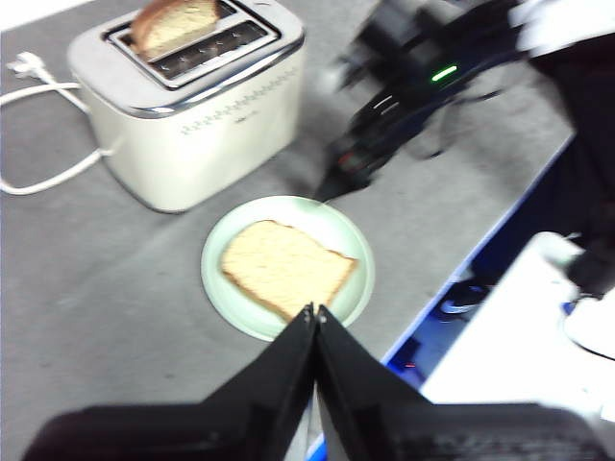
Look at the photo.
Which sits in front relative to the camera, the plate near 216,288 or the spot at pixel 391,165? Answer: plate near 216,288
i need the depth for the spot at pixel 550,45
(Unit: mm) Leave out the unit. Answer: 388
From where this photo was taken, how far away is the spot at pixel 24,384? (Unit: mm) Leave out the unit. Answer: 437
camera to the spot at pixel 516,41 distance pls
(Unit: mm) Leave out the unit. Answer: 383
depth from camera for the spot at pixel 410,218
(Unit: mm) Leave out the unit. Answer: 613
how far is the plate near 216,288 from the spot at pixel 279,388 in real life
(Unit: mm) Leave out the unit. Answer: 444
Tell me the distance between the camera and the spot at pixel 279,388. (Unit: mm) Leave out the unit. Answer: 83
